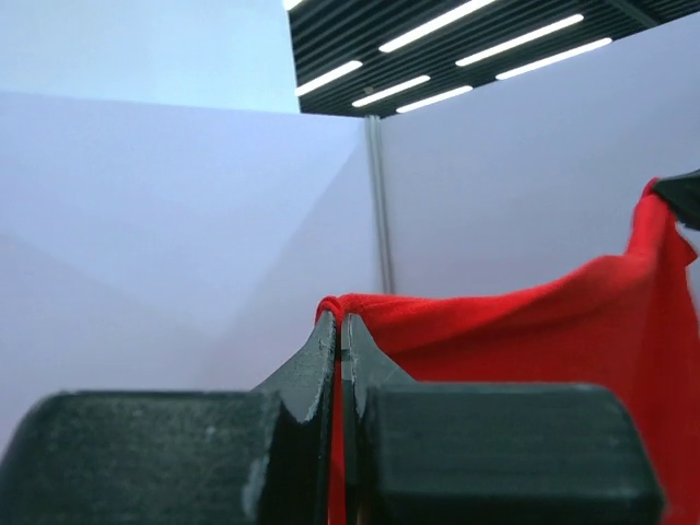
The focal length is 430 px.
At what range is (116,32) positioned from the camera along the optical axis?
3.404 feet

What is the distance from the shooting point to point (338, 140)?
120.8cm

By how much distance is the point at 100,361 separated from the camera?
2.762 ft

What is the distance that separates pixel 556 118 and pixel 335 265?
65.7 cm

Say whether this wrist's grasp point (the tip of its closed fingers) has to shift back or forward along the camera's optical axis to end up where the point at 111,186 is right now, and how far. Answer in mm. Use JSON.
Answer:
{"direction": "forward", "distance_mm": 692}

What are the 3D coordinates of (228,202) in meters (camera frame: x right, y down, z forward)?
(-0.288, -0.145, 1.005)

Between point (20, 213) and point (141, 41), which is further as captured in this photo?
point (141, 41)

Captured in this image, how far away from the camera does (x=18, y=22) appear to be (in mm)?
918

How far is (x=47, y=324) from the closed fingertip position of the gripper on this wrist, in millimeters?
847

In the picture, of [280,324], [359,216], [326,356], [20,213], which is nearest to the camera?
[326,356]

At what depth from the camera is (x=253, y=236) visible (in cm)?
105.1

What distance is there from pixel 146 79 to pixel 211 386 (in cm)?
79.0

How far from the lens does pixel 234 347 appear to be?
103.2 cm

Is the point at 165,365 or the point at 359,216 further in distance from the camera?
the point at 359,216

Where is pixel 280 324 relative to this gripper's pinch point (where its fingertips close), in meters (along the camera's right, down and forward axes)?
(-0.179, 0.135, 0.964)

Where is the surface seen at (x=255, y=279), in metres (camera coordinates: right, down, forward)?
(-0.236, 0.036, 1.061)

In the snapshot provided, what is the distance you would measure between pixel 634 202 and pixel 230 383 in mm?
967

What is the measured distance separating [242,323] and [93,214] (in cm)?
40.0

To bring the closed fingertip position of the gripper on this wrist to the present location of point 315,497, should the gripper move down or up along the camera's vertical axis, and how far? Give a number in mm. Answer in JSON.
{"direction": "down", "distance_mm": 17}

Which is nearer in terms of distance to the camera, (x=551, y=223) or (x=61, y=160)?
(x=61, y=160)

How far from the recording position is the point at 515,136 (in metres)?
1.007

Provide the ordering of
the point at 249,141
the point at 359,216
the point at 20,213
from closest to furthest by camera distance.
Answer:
the point at 20,213
the point at 249,141
the point at 359,216

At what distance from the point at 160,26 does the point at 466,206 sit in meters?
0.919

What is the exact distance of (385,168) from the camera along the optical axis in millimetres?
1288

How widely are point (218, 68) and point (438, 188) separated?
70.7 cm

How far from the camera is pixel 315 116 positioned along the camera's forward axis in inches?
45.14

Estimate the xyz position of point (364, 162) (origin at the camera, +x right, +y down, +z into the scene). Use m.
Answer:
(0.041, -0.304, 1.275)
